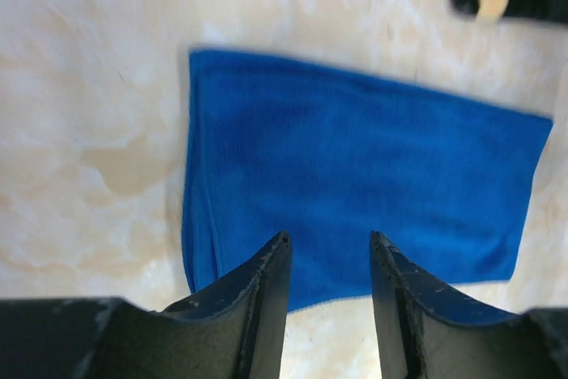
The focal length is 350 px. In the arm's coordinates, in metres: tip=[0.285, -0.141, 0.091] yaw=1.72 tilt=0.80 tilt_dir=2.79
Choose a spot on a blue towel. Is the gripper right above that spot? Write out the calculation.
Blue towel: pixel (337, 154)
Going straight down, the gripper lands at: (276, 206)
Error right in the picture ~ 0.041 m
Error up in the picture ~ 0.029 m
Picture right, in the arm's axes = (cos(yaw), sin(yaw)) = (cos(1.72), sin(1.72)) = (-0.149, 0.989)
Picture up, in the arm's axes = (-sin(yaw), cos(yaw)) = (-0.989, -0.149)
Move = error right * picture right + error up * picture up = 0.041 * (-0.149, 0.989) + 0.029 * (-0.989, -0.149) = (-0.035, 0.036) m
Target = tip + move = (0.285, -0.141) + (-0.035, 0.036) = (0.250, -0.105) m
Distance to move = sqrt((-0.035)**2 + 0.036**2) = 0.050 m
Lined up (within 0.02 m)? 0.050 >= 0.02, so no
